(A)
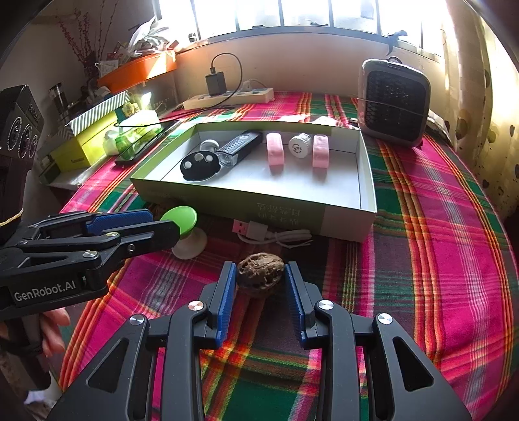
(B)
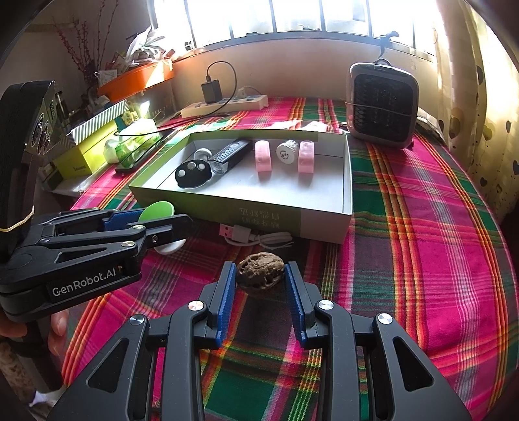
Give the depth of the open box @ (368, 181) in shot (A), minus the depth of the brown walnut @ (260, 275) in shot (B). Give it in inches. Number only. 1.6
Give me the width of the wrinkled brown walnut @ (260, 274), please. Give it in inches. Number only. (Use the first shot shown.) 1.1
